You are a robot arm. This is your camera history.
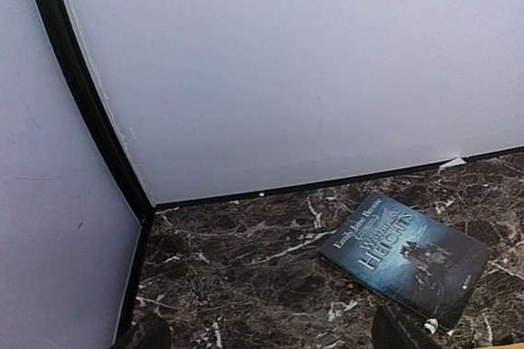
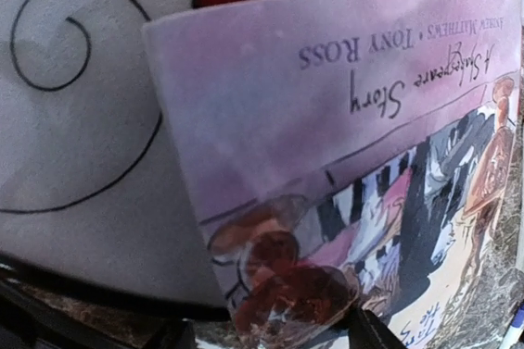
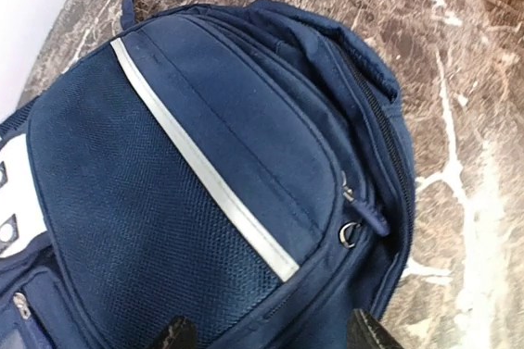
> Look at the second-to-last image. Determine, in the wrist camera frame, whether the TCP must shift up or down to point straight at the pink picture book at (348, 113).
The answer is up.
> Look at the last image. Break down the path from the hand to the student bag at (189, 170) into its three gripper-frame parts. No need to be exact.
Roughly 4 cm left, 2 cm up and 8 cm forward.
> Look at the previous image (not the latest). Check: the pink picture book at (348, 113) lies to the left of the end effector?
No.
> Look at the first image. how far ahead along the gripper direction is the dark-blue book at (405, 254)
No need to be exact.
Close to 25 cm.
